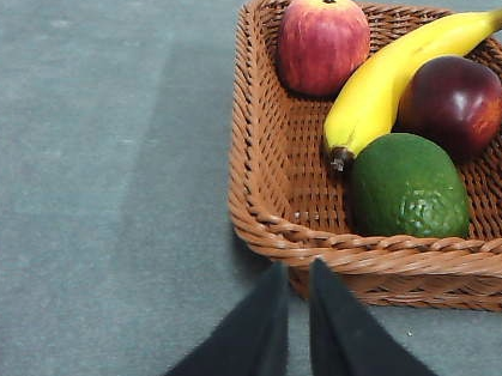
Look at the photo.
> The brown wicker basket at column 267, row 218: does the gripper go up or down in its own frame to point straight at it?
down
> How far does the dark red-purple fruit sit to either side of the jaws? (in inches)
right by 3.6
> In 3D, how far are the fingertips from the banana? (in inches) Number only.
10.6
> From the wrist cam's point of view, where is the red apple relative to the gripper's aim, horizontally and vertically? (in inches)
right by 0.6 / up by 0.2
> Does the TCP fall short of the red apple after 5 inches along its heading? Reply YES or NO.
YES
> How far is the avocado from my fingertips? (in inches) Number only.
5.4
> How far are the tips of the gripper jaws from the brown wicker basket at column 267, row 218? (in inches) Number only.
3.7
